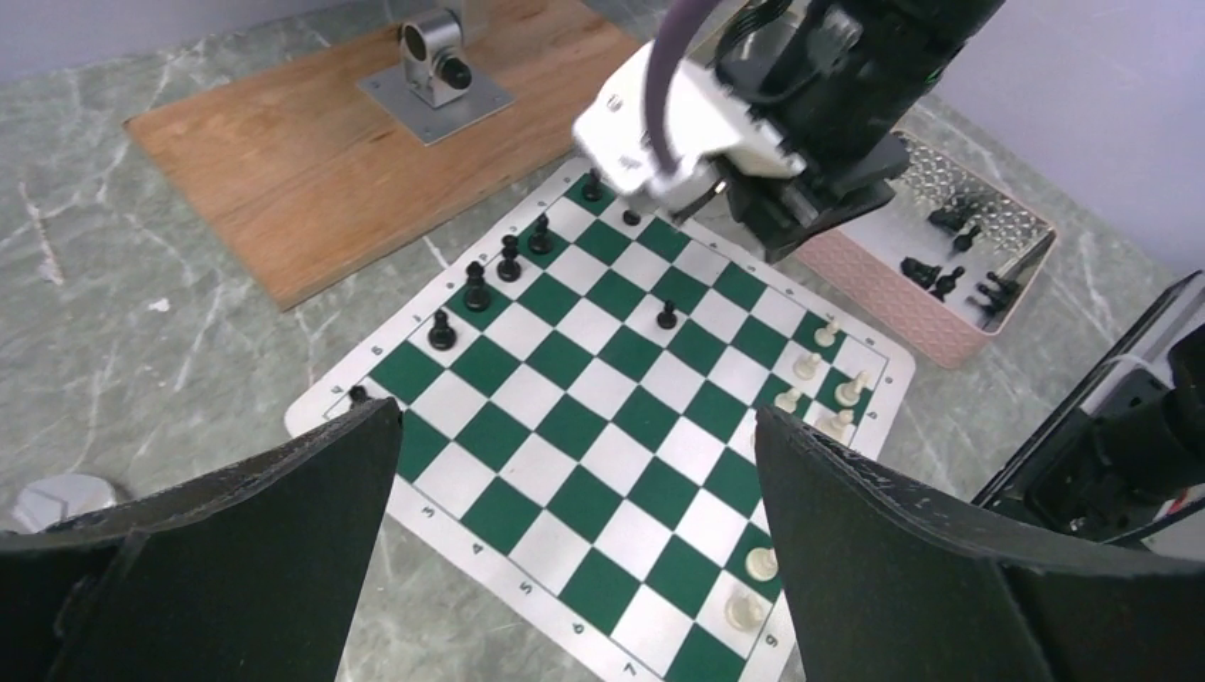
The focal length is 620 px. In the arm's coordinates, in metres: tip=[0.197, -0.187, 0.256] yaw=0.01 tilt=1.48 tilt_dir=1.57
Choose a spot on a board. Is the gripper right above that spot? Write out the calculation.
Board: at (574, 483)
Where the gripper would land: (513, 610)
Gap right in the picture ≈ 0.032 m
Gap up in the picture ≈ 0.077 m
Picture right, in the arm's axes = (cos(yaw), sin(yaw)) = (cos(0.01), sin(0.01)) = (1.000, 0.010)
Picture up, in the arm's axes = (-sin(yaw), cos(yaw)) = (-0.010, 1.000)
Move = gap right × picture right + gap up × picture up = 0.032 × (1.000, 0.010) + 0.077 × (-0.010, 1.000) = (0.031, 0.077) m
Target = tip + move = (0.197, -0.187) + (0.031, 0.077) = (0.228, -0.110) m
Distance to move = √(0.031² + 0.077²) = 0.083 m
Lined up (within 0.02 m)? 0.083 ≥ 0.02, so no
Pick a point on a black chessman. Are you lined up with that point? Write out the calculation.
Black chessman: at (508, 266)
Where the gripper would land: (513, 610)
Gap right in the picture ≈ -0.027 m
Gap up in the picture ≈ 0.237 m
Picture right, in the arm's axes = (cos(yaw), sin(yaw)) = (cos(0.01), sin(0.01)) = (1.000, 0.010)
Picture up, in the arm's axes = (-sin(yaw), cos(yaw)) = (-0.010, 1.000)
Move = gap right × picture right + gap up × picture up = -0.027 × (1.000, 0.010) + 0.237 × (-0.010, 1.000) = (-0.029, 0.237) m
Target = tip + move = (0.197, -0.187) + (-0.029, 0.237) = (0.168, 0.050) m
Distance to move = √((-0.029)² + 0.237²) = 0.239 m
Lined up (within 0.02 m)? 0.239 ≥ 0.02, so no
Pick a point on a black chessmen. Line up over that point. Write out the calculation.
Black chessmen: at (441, 337)
Where the gripper would land: (513, 610)
Gap right in the picture ≈ -0.065 m
Gap up in the picture ≈ 0.169 m
Picture right, in the arm's axes = (cos(yaw), sin(yaw)) = (cos(0.01), sin(0.01)) = (1.000, 0.010)
Picture up, in the arm's axes = (-sin(yaw), cos(yaw)) = (-0.010, 1.000)
Move = gap right × picture right + gap up × picture up = -0.065 × (1.000, 0.010) + 0.169 × (-0.010, 1.000) = (-0.067, 0.168) m
Target = tip + move = (0.197, -0.187) + (-0.067, 0.168) = (0.130, -0.019) m
Distance to move = √((-0.067)² + 0.168²) = 0.181 m
Lined up before moving (within 0.02 m)? 0.181 ≥ 0.02, so no
